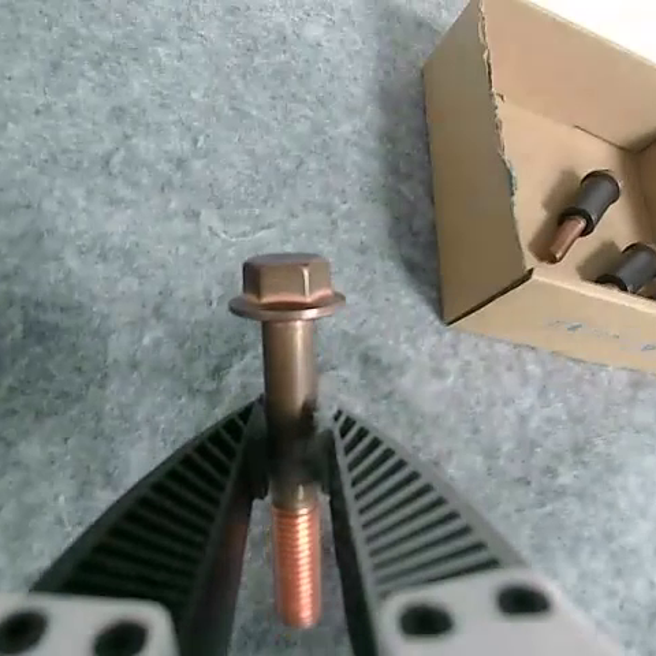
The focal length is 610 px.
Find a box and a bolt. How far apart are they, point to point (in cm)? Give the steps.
Box: at (477, 205), depth: about 24.4 cm
Bolt: at (287, 356), depth: about 10.9 cm
Offset in the image plane: about 8.8 cm
Depth offset = 24.4 - 10.9 = 13.5 cm
Straight-line distance = sqrt(offset in the image plane^2 + depth offset^2) = sqrt(8.8^2 + 13.5^2) = 16.1 cm
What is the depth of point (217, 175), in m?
0.233
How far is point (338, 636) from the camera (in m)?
0.184
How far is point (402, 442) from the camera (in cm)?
22.1
